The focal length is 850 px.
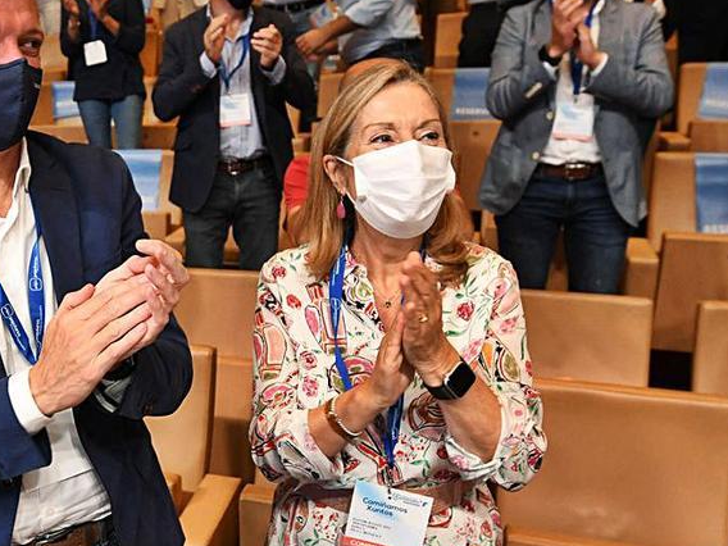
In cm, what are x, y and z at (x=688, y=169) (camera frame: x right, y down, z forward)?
(101, -33, 284)

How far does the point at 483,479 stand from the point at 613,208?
3.78 feet

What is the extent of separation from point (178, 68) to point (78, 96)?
0.88m

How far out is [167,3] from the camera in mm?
4311

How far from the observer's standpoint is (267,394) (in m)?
1.13

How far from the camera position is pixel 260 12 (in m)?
2.28

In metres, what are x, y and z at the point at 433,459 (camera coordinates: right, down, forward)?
(0.08, 0.24, 1.12)

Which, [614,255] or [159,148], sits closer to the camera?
[614,255]

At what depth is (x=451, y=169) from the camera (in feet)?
3.92

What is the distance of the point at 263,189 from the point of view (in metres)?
2.32

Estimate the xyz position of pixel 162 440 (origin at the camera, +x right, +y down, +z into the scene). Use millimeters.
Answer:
(-420, 347, 1740)

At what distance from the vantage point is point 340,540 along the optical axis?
3.66 ft

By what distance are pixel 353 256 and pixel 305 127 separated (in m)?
2.65

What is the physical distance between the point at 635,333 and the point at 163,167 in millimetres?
1780

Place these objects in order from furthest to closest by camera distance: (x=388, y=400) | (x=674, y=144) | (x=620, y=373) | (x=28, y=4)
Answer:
(x=674, y=144)
(x=620, y=373)
(x=388, y=400)
(x=28, y=4)

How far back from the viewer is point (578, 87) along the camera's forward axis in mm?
2044

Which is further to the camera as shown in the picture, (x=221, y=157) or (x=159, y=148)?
(x=159, y=148)

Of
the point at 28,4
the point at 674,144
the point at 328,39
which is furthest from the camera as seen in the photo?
the point at 674,144

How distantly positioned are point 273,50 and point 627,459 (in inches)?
48.5

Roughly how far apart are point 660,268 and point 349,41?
1.27m

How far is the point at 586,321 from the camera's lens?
6.42 feet

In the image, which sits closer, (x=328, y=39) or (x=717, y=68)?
(x=328, y=39)

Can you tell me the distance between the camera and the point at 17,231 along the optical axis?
0.89 meters
